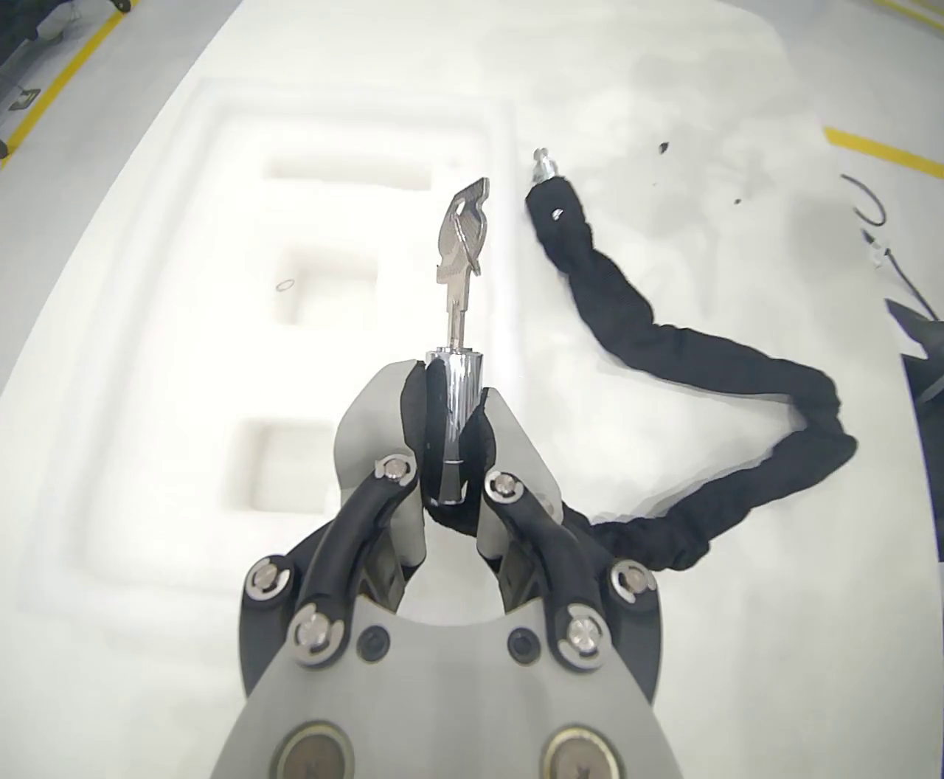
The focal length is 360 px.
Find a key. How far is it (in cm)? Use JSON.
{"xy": [463, 228], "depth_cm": 11.8}
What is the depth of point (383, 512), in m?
0.078
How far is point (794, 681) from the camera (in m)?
0.163
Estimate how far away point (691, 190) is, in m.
0.265
